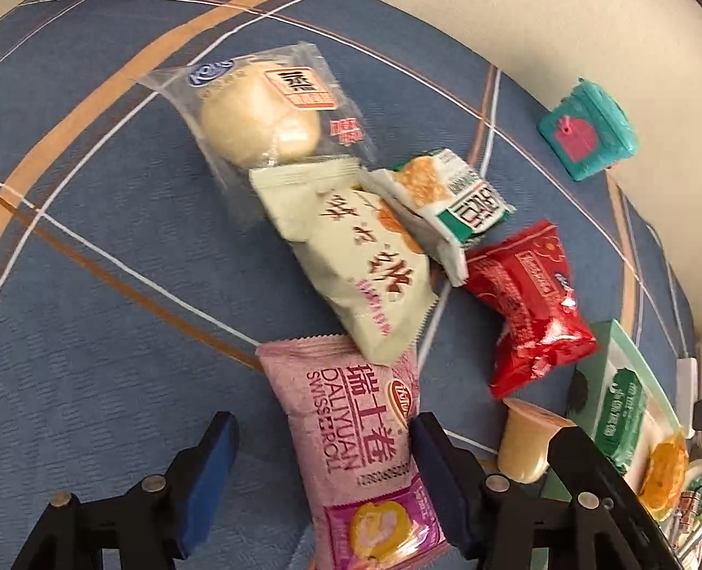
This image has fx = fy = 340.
Q1. Which is the more distant of the pink Swiss roll packet located at [359, 458] and the cream packet located at [356, 255]?
A1. the cream packet

Q2. How far does the camera sit from point [61, 500]? Roughly is fine. Say it as you would aloud.
A2. two inches

Q3. Camera-to-point [141, 116] range? Roughly is fine. Say it as you would aloud.
A3. five inches

Q4. I'd like the distance from the camera to point [327, 543]. Roughly is fine. Say it as you would aloud.
A4. three inches

Q5. please estimate depth for point [370, 243]
Roughly is fine. Say it as you would aloud.
A5. five inches

Q6. I'd like to know which is nearer the camera: point [254, 145] or point [499, 299].
A6. point [254, 145]

Q7. Distance between point [61, 500] and the cream packet located at [356, 255] please
Roughly is fine. Say it as you would aloud.
A7. five inches

Q8. Next, the distance between point [499, 299] and the pink Swiss roll packet located at [359, 458]. Roughly is fine. Say it as you would aloud.
A8. four inches

